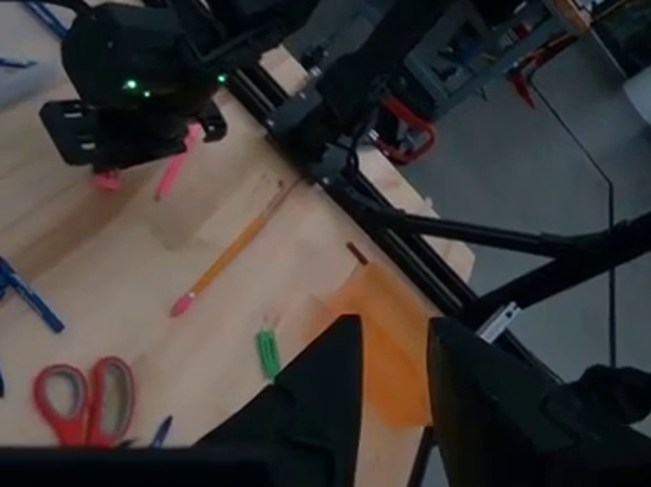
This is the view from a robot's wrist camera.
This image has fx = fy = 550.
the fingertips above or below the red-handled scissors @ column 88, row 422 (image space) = above
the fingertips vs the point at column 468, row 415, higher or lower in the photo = higher
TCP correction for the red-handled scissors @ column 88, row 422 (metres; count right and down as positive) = -0.226, 0.232
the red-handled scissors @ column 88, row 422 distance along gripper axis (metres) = 0.275
